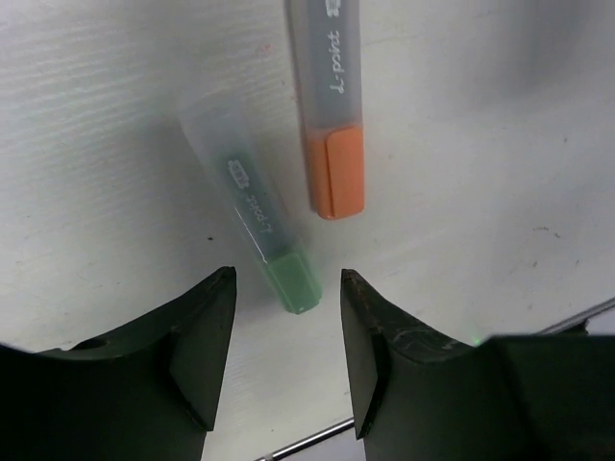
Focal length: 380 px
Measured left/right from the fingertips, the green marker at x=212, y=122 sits 1 in to the left.
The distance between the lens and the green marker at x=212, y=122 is 6 in.
